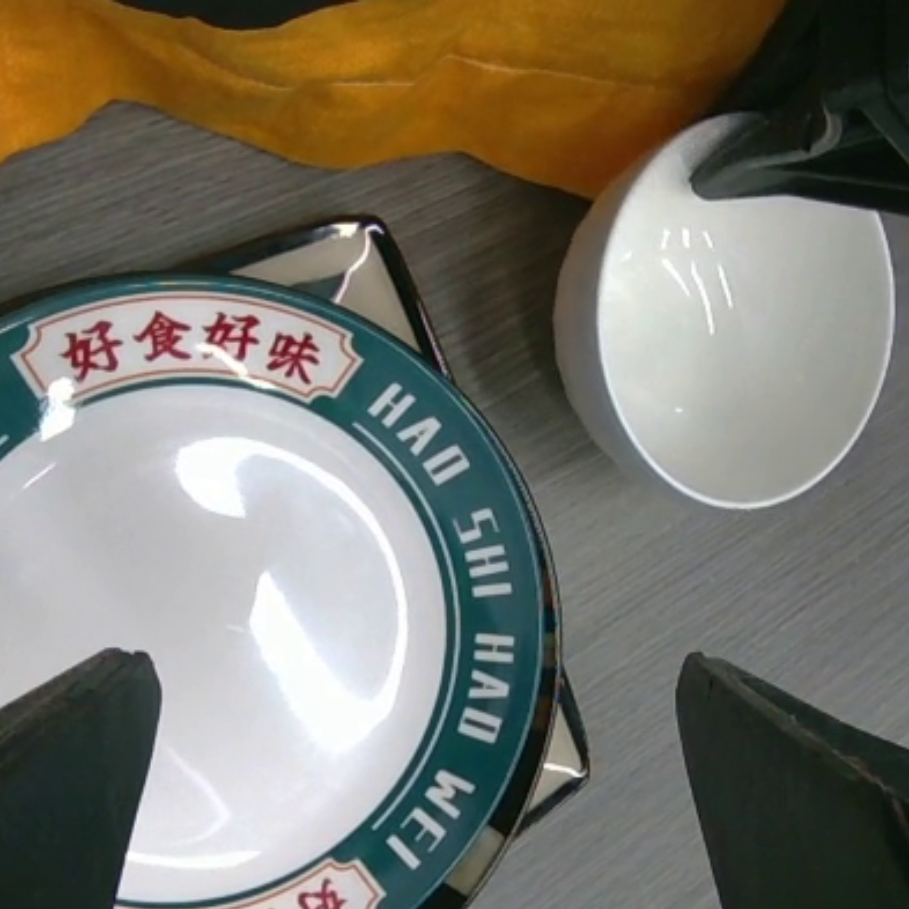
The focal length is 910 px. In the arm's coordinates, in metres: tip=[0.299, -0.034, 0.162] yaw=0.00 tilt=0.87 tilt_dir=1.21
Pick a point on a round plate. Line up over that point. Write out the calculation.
Round plate: at (343, 398)
Spot straight below the gripper: (250, 590)
Offset right in the image ≈ 0.025 m
Offset up in the image ≈ 0.054 m
Image right, in the arm's axes = (cos(yaw), sin(yaw)) = (cos(0.00), sin(0.00)) = (1.000, 0.000)
Image up, in the arm's axes = (-sin(yaw), cos(yaw)) = (0.000, 1.000)
Move = offset right * image right + offset up * image up = 0.025 * (1.000, 0.000) + 0.054 * (0.000, 1.000) = (0.025, 0.054) m
Target = tip + move = (0.299, -0.034) + (0.025, 0.054) = (0.324, 0.020) m
Length of the move = sqrt(0.025^2 + 0.054^2) = 0.060 m
Lined up to begin with (within 0.02 m)? 0.060 >= 0.02, so no
